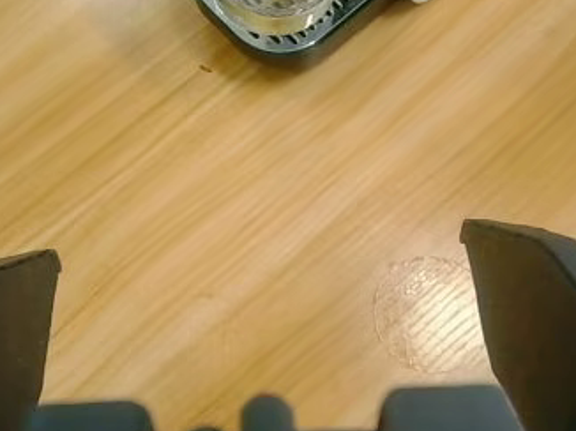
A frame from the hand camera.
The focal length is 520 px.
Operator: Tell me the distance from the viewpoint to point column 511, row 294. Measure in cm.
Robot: 10.4 cm.
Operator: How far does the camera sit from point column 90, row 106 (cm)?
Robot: 28.9 cm.
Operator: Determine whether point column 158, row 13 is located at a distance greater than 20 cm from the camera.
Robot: Yes.
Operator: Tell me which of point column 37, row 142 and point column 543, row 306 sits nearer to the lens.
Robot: Point column 543, row 306.
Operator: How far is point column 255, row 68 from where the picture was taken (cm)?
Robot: 30.4 cm.
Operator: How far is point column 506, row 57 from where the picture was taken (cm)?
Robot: 31.6 cm.
